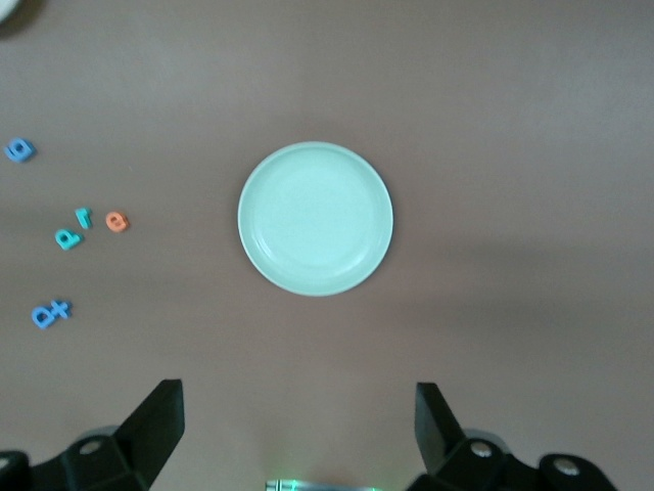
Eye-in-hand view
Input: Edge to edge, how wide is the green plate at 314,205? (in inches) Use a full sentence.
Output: The green plate at 314,205 is approximately 7.8 in in width.
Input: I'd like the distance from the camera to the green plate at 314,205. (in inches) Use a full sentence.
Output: In this image, the depth of the green plate at 314,205 is roughly 20.5 in.
